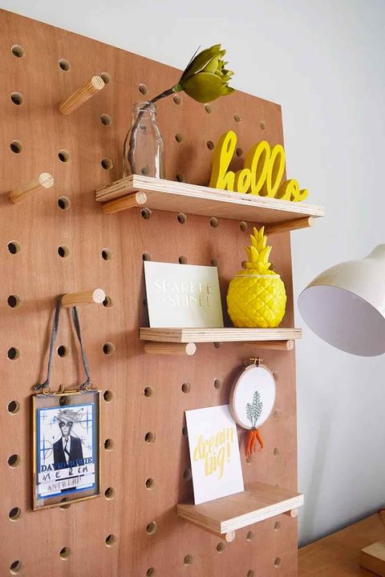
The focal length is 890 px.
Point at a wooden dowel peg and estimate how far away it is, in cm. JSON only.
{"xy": [170, 348], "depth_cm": 164.3}
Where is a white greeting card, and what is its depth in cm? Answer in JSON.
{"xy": [213, 453], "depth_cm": 178.5}
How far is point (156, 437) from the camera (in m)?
1.714
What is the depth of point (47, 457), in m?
1.564
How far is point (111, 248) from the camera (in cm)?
166.7
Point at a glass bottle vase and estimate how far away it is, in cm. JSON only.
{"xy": [143, 143], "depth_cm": 164.4}
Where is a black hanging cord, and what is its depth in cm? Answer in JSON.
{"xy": [52, 347], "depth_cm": 157.2}
